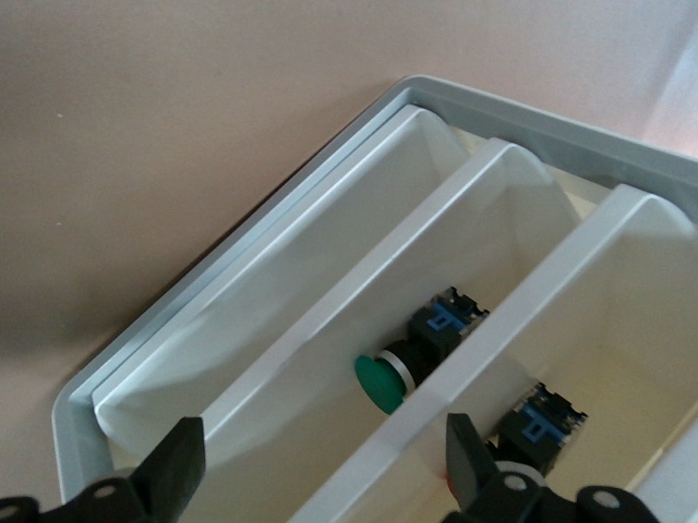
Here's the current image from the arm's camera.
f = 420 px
Is pixel x=635, y=78 less than 20 centimetres away from where the picture was taken? Write 1 for yes and 0 for no.
0
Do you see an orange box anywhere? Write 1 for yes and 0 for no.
0
How much distance separates the camera from pixel x=257, y=321? Answer in centimeters. Roughly is fine.
26 centimetres, roughly.
What depth would a depth sensor at the camera report for the green-capped button? Answer in centimeters. Roughly is fine. If it isn't there, say "null".
Roughly 22 centimetres.
